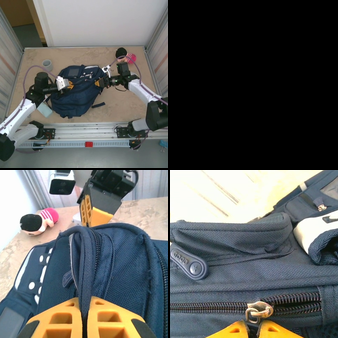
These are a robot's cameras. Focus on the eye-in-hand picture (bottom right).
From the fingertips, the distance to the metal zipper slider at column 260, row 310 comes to 0.013 m.
